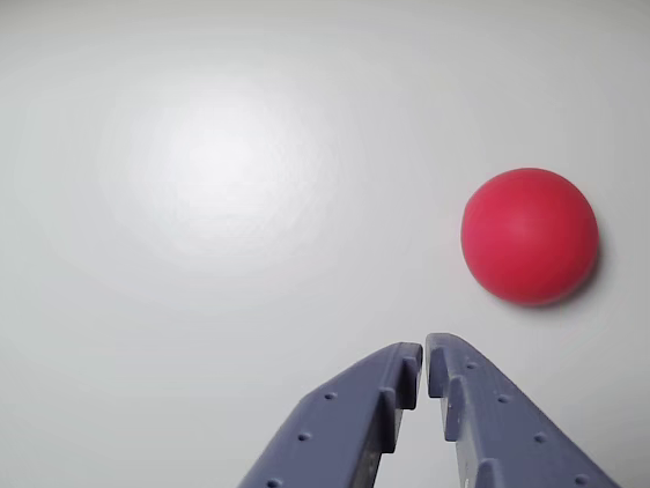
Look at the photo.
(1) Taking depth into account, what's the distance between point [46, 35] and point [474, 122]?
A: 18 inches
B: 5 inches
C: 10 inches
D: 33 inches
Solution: C
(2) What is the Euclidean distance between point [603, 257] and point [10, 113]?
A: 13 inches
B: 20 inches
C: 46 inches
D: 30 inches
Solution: A
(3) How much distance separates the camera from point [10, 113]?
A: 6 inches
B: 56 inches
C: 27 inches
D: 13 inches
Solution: D
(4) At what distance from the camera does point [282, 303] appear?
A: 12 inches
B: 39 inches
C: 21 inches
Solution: A
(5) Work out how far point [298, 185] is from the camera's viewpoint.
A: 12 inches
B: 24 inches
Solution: A
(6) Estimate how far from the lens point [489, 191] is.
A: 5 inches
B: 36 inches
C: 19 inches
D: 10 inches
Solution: D
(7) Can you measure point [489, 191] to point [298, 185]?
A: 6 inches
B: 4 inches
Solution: B
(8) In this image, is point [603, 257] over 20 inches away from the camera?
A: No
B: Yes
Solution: A
